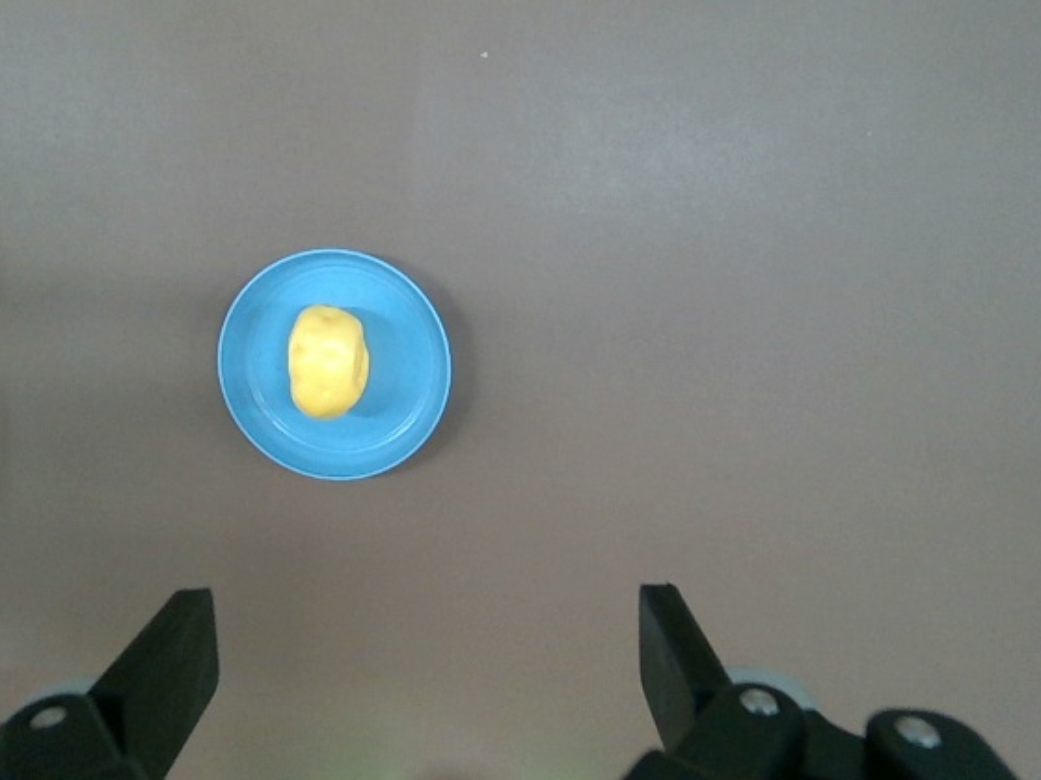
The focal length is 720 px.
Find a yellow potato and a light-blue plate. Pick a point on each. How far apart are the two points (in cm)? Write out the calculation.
Yellow potato: pixel (328, 350), depth ≈ 56.1 cm
Light-blue plate: pixel (393, 417), depth ≈ 62.0 cm
Offset in the image plane ≈ 7.3 cm
Depth offset = 62.0 - 56.1 = 5.9 cm
Distance = √(offset in the image plane² + depth offset²) = √(7.3² + 5.9²) = 9.4 cm
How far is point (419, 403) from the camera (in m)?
0.61
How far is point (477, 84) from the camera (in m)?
0.58
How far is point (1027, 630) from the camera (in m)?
0.63
